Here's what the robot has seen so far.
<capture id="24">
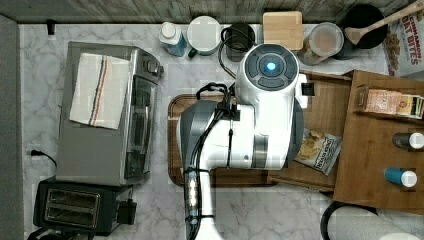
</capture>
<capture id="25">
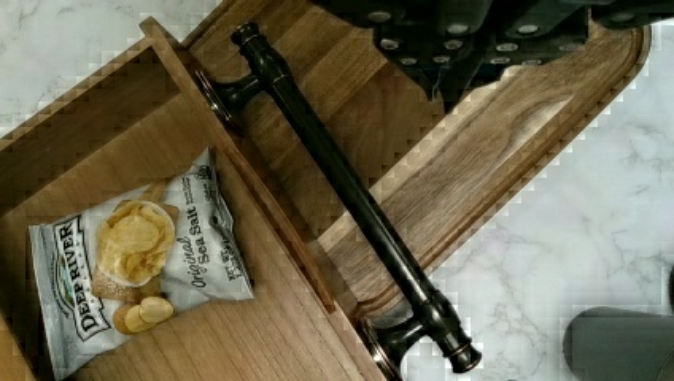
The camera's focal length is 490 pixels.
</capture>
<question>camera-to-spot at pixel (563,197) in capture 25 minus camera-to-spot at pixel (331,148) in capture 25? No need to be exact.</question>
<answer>6 cm</answer>
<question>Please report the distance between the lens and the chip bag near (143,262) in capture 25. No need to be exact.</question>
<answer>38 cm</answer>
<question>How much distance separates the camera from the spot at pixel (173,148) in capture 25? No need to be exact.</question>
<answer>44 cm</answer>
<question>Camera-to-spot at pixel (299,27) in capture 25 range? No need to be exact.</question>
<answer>45 cm</answer>
